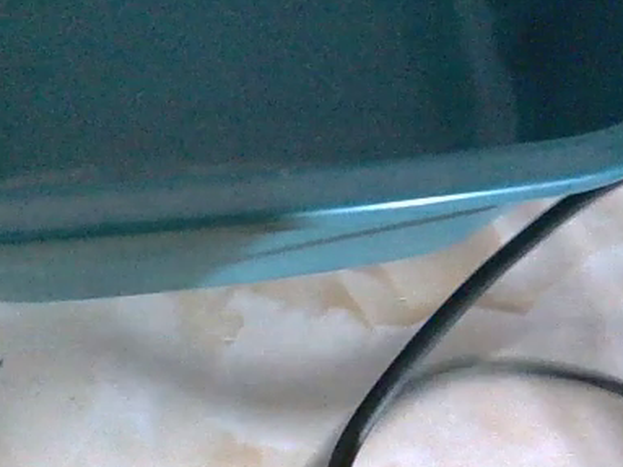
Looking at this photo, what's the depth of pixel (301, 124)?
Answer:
It's roughly 14 cm from the lens.
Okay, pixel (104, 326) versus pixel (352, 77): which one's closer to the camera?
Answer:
Pixel (104, 326) is nearer.
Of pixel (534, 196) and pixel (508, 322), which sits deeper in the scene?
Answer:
Pixel (508, 322) is the farther one.
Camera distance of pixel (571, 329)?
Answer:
14 cm.
